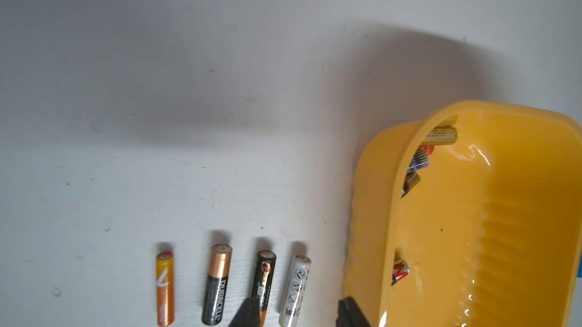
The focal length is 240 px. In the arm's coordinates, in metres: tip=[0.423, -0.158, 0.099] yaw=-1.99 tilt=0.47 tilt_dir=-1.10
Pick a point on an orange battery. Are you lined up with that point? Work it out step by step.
Orange battery: pixel (164, 287)
Where the gripper would land: (266, 233)
Offset right in the image ≈ -0.066 m
Offset up in the image ≈ -0.024 m
Image right, in the arm's axes = (cos(yaw), sin(yaw)) = (cos(-1.99), sin(-1.99)) = (-0.407, -0.913)
Image up, in the arm's axes = (-sin(yaw), cos(yaw)) = (0.913, -0.407)
Move = offset right × image right + offset up × image up = -0.066 × (-0.407, -0.913) + (-0.024) × (0.913, -0.407) = (0.005, 0.070) m
Goal = tip + move = (0.423, -0.158) + (0.005, 0.070) = (0.428, -0.088) m
Distance to move = √(0.005² + 0.070²) = 0.070 m
Lined up (within 0.02 m)? 0.070 ≥ 0.02, so no
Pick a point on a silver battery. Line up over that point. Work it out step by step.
Silver battery: pixel (295, 291)
Where the gripper would land: (266, 233)
Offset right in the image ≈ 0.018 m
Offset up in the image ≈ -0.039 m
Image right, in the arm's axes = (cos(yaw), sin(yaw)) = (cos(-1.99), sin(-1.99)) = (-0.407, -0.913)
Image up, in the arm's axes = (-sin(yaw), cos(yaw)) = (0.913, -0.407)
Move = offset right × image right + offset up × image up = 0.018 × (-0.407, -0.913) + (-0.039) × (0.913, -0.407) = (-0.043, -0.001) m
Goal = tip + move = (0.423, -0.158) + (-0.043, -0.001) = (0.380, -0.159) m
Distance to move = √((-0.043)² + (-0.001)²) = 0.043 m
Lined up to begin with (within 0.02 m)? 0.043 ≥ 0.02, so no
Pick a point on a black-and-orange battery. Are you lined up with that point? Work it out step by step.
Black-and-orange battery: pixel (265, 280)
Where the gripper would land: (266, 233)
Offset right in the image ≈ -0.003 m
Offset up in the image ≈ -0.027 m
Image right, in the arm's axes = (cos(yaw), sin(yaw)) = (cos(-1.99), sin(-1.99)) = (-0.407, -0.913)
Image up, in the arm's axes = (-sin(yaw), cos(yaw)) = (0.913, -0.407)
Move = offset right × image right + offset up × image up = -0.003 × (-0.407, -0.913) + (-0.027) × (0.913, -0.407) = (-0.023, 0.014) m
Goal = tip + move = (0.423, -0.158) + (-0.023, 0.014) = (0.400, -0.144) m
Distance to move = √((-0.023)² + 0.014²) = 0.027 m
Lined up (within 0.02 m)? 0.027 ≥ 0.02, so no
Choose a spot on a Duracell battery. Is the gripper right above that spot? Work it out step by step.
Duracell battery: pixel (217, 287)
Where the gripper would land: (266, 233)
Offset right in the image ≈ -0.035 m
Offset up in the image ≈ -0.028 m
Image right, in the arm's axes = (cos(yaw), sin(yaw)) = (cos(-1.99), sin(-1.99)) = (-0.407, -0.913)
Image up, in the arm's axes = (-sin(yaw), cos(yaw)) = (0.913, -0.407)
Move = offset right × image right + offset up × image up = -0.035 × (-0.407, -0.913) + (-0.028) × (0.913, -0.407) = (-0.011, 0.043) m
Goal = tip + move = (0.423, -0.158) + (-0.011, 0.043) = (0.412, -0.115) m
Distance to move = √((-0.011)² + 0.043²) = 0.044 m
Lined up (within 0.02 m)? 0.044 ≥ 0.02, so no
